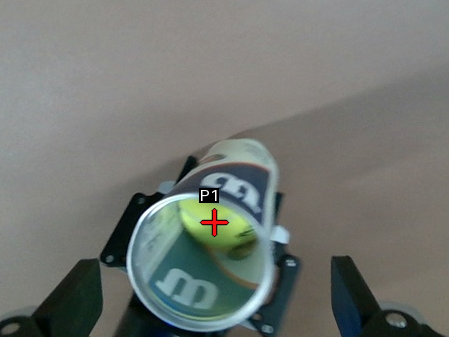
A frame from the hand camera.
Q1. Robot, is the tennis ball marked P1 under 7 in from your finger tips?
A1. yes

